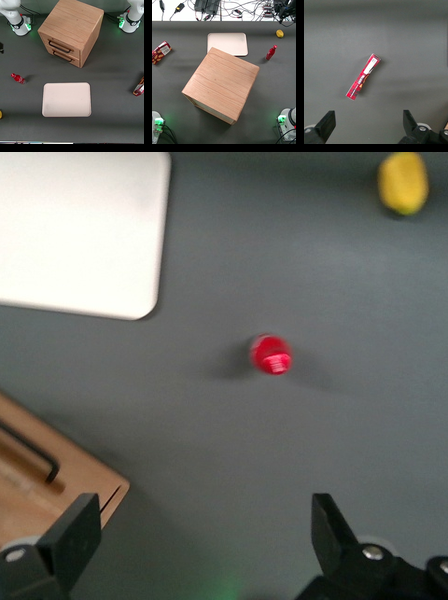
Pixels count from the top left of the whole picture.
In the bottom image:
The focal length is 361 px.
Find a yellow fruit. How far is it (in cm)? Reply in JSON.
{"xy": [404, 182], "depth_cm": 51.3}
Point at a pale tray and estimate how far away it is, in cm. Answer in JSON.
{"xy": [44, 227], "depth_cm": 56.9}
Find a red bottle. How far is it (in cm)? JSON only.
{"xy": [270, 355], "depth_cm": 47.0}
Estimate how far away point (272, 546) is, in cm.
66.0
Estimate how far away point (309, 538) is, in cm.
65.5
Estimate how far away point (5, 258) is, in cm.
57.9
